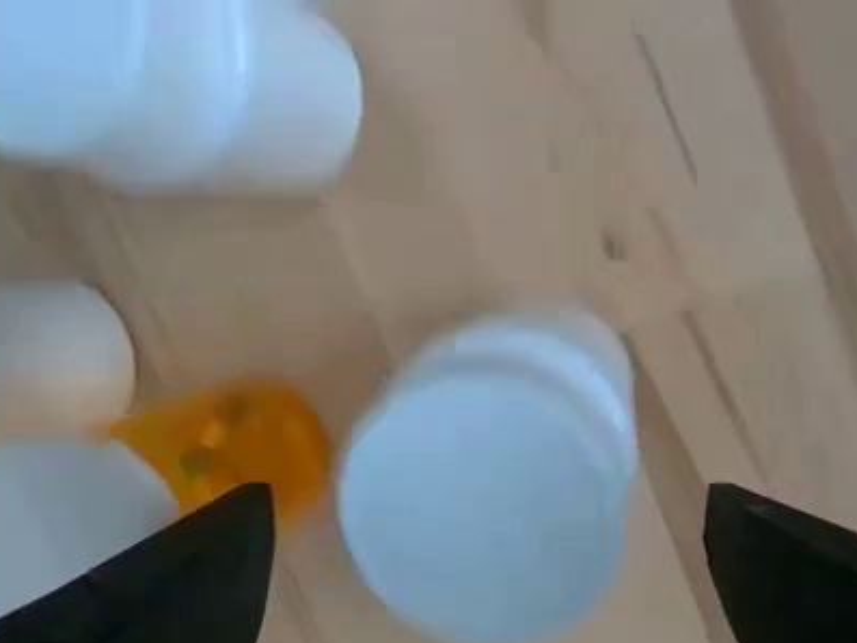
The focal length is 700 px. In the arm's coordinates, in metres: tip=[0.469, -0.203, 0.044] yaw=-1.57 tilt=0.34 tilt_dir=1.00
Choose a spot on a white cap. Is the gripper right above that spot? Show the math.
White cap: at (55, 505)
Where the gripper would land: (500, 508)
Gap right in the image ≈ -0.064 m
Gap up in the image ≈ 0.001 m
Image right, in the arm's axes = (cos(yaw), sin(yaw)) = (cos(-1.57), sin(-1.57)) = (0.001, -1.000)
Image up, in the arm's axes = (-sin(yaw), cos(yaw)) = (1.000, 0.001)
Move = gap right × image right + gap up × image up = -0.064 × (0.001, -1.000) + 0.001 × (1.000, 0.001) = (0.001, 0.064) m
Goal = tip + move = (0.469, -0.203) + (0.001, 0.064) = (0.470, -0.139) m
Length of the move = √(0.001² + 0.064²) = 0.064 m
Lined up (within 0.02 m)? 0.064 ≥ 0.02, so no
